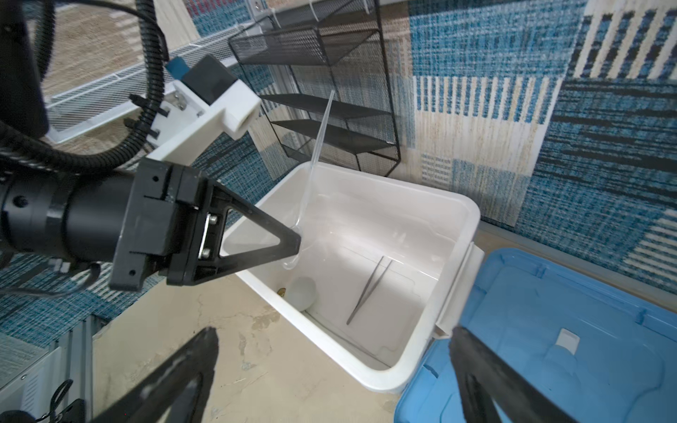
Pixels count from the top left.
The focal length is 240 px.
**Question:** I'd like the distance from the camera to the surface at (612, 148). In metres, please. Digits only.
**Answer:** 0.303

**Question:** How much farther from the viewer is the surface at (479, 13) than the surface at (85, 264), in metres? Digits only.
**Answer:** 0.179

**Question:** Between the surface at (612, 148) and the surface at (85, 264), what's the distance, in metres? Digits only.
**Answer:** 0.536

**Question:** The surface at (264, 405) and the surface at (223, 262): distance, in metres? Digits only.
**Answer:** 0.317

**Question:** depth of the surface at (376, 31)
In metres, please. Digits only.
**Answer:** 0.374

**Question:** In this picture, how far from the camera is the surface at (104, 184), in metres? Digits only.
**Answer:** 0.139

